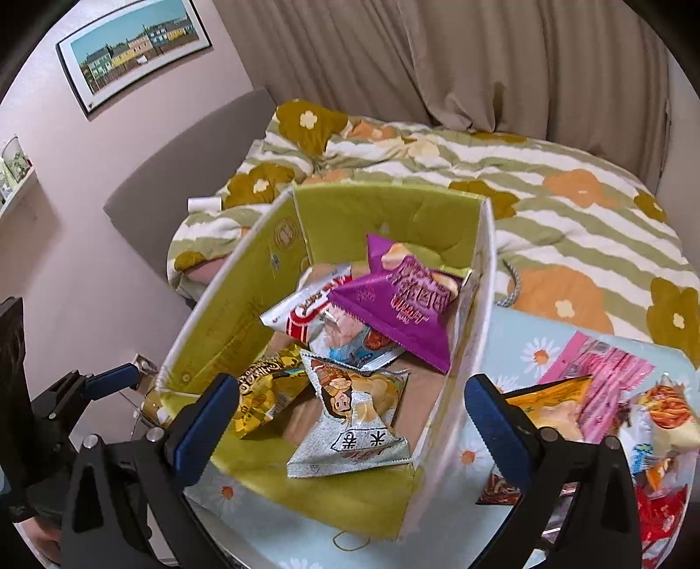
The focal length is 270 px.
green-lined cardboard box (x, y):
column 228, row 332
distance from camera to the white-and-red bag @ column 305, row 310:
266 mm
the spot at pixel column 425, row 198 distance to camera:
270 mm
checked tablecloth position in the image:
checked tablecloth not visible
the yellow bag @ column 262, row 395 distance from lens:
235 mm
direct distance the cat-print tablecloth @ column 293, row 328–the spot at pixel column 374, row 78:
cat-print tablecloth not visible
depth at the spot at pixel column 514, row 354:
254 mm
